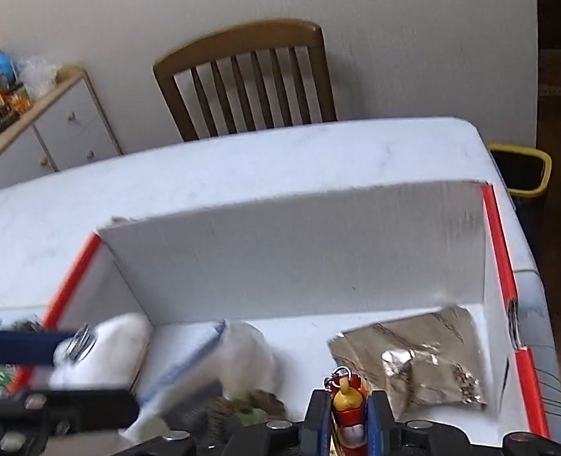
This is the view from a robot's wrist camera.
Please report the distance between the lens and the silver foil packet at (409, 354). Give it in centimeters. 25.5 cm.
Which of these is closer to the viewer: the wooden chair at (247, 78) or the toy at (111, 348)? The toy.
Can you tell if the point at (434, 277) is closer to the camera than the point at (441, 336)? Yes or no? No.
Which has the larger depth value, the point at (432, 406) or the point at (233, 289)? The point at (233, 289).
